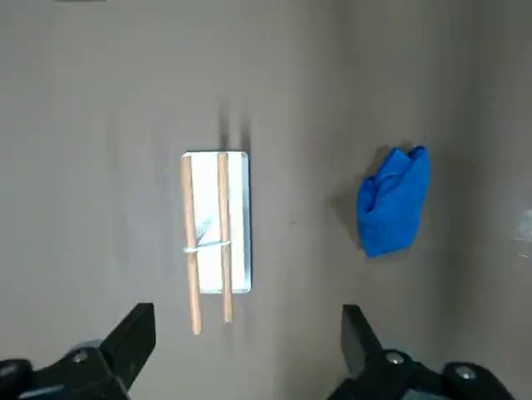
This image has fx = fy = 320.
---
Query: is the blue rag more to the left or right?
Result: Right.
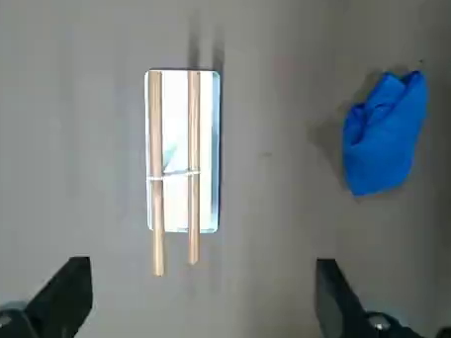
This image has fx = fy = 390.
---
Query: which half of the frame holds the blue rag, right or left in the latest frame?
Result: Right.
